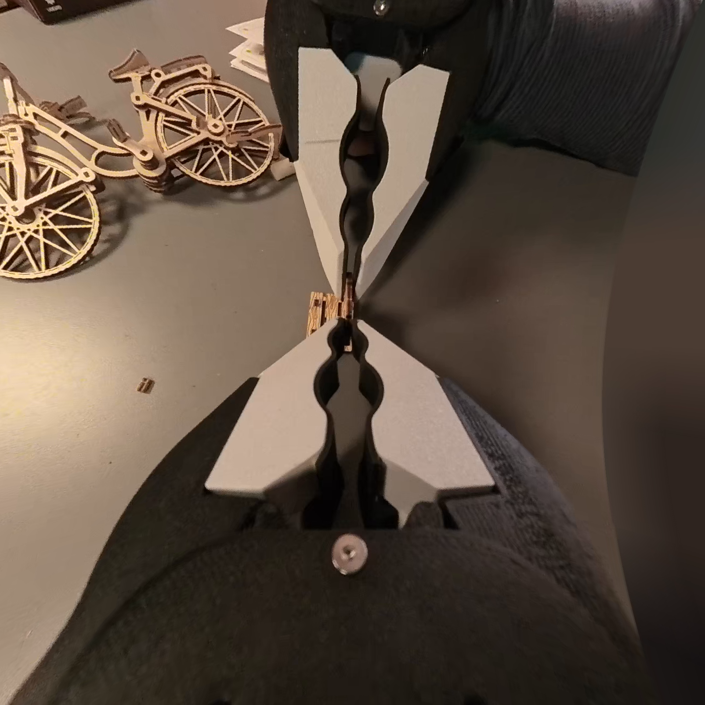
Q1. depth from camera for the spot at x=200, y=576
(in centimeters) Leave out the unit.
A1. 4.7

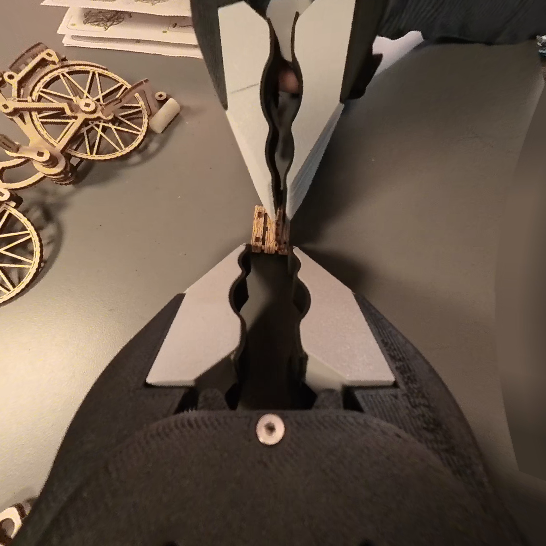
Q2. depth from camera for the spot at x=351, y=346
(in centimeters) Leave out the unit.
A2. 7.3

